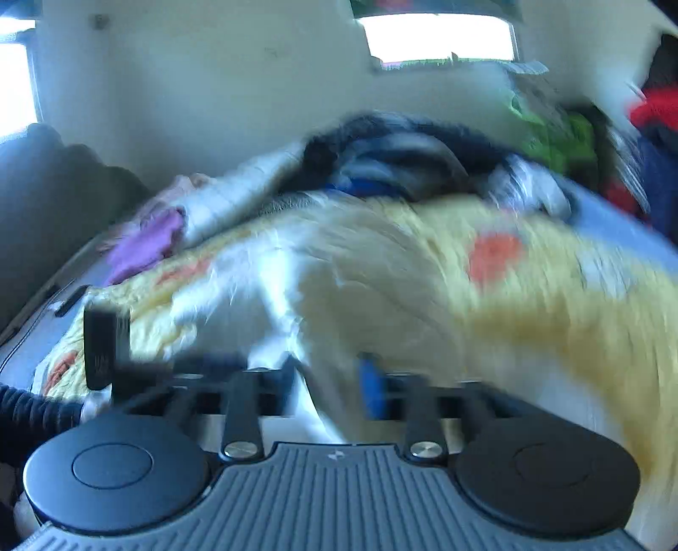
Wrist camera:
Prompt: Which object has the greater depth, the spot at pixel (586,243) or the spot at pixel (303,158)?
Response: spot at pixel (303,158)

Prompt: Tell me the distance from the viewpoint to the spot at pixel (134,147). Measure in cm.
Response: 181.9

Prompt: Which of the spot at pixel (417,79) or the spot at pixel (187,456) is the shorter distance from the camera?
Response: spot at pixel (187,456)

